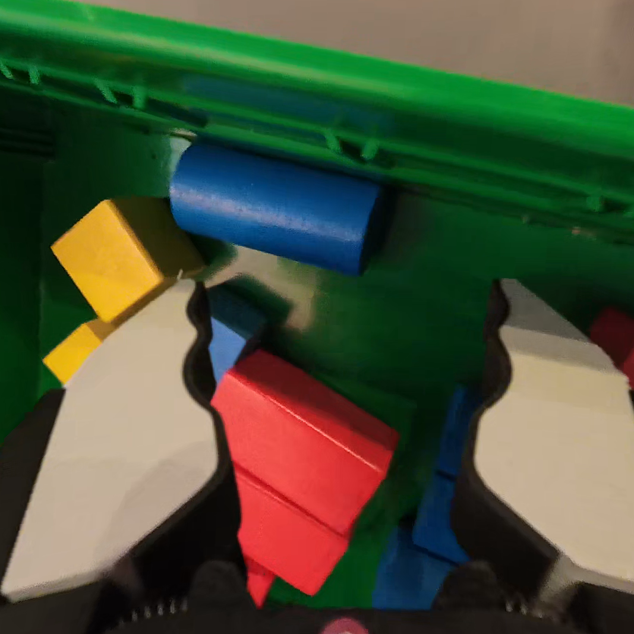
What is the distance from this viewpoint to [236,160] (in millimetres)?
141

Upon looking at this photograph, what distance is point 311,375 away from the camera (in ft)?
0.592

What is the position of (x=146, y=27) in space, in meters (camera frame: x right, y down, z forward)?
(-0.022, -0.039, 0.066)

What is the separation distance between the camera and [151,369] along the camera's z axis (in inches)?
3.70

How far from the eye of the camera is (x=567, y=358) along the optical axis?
0.091 meters

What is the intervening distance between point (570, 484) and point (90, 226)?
0.149m

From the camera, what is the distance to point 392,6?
5.74 inches

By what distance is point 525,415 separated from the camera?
79mm

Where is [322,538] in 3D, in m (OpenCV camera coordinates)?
(0.003, 0.074, 0.160)

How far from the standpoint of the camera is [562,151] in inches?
2.38

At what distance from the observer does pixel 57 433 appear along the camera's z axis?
0.266ft

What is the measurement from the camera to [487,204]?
133mm

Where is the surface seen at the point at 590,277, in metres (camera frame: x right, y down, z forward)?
(0.088, -0.013, 0.146)
